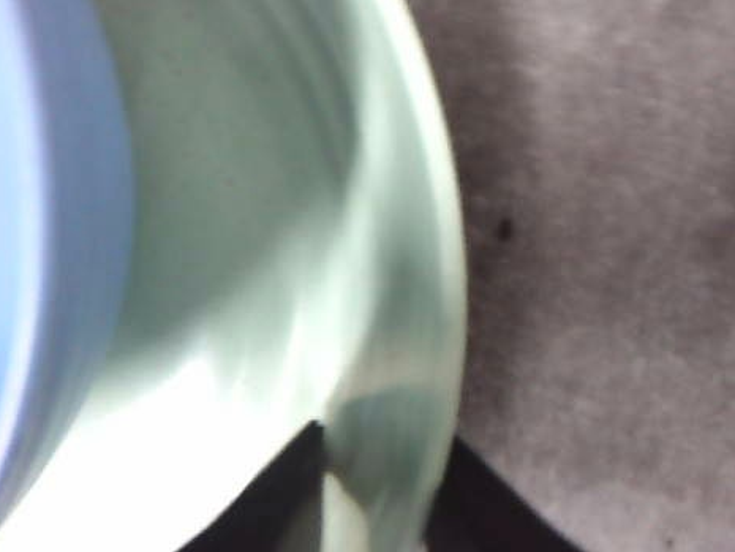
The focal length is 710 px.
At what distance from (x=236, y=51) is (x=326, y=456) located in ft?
0.218

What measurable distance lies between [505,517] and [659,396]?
1.77 inches

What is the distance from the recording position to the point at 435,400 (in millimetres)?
90

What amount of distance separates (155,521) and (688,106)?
4.50 inches

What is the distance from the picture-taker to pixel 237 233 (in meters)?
0.118

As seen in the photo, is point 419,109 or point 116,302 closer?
point 419,109

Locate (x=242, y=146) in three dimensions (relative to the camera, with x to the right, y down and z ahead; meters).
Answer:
(-0.020, -0.021, 0.115)

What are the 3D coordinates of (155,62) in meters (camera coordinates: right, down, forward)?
(-0.034, -0.035, 0.116)

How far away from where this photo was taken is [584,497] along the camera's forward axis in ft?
0.403

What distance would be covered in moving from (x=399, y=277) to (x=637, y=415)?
0.166 feet

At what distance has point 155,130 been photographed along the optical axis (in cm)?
11.7

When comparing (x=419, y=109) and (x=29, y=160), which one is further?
(x=29, y=160)

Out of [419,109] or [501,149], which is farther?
[501,149]

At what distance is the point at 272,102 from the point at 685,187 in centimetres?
6.7

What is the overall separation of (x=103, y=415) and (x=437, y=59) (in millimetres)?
84

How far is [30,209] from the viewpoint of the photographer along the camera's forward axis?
0.111 meters

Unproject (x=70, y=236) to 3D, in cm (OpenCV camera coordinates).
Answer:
(-4.5, -0.6, 10.8)

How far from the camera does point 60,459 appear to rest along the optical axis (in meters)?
0.130

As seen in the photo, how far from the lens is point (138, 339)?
0.123 metres

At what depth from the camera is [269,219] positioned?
0.116 m

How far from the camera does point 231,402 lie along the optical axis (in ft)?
0.401
